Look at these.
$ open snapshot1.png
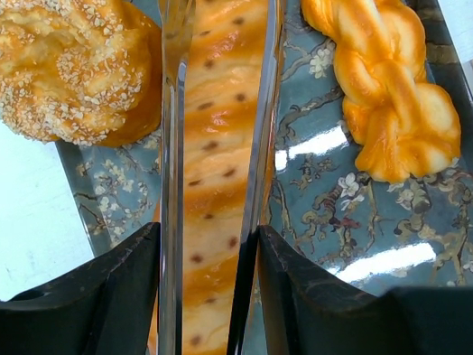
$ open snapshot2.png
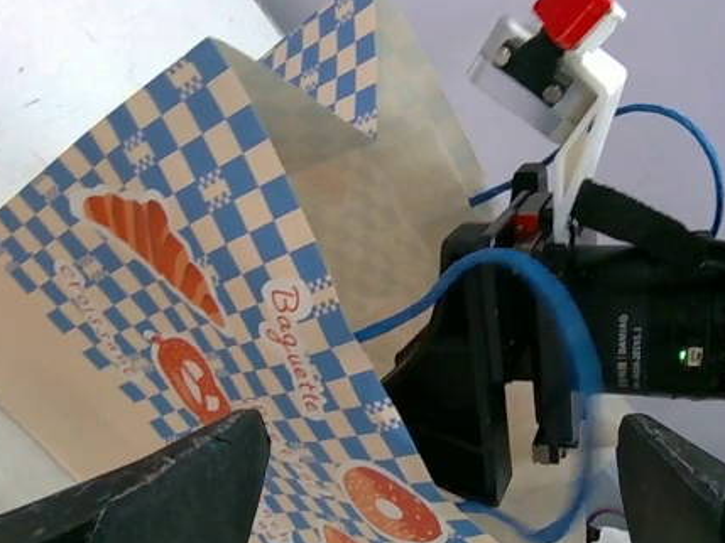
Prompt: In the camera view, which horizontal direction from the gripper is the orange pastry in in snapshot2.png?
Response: left

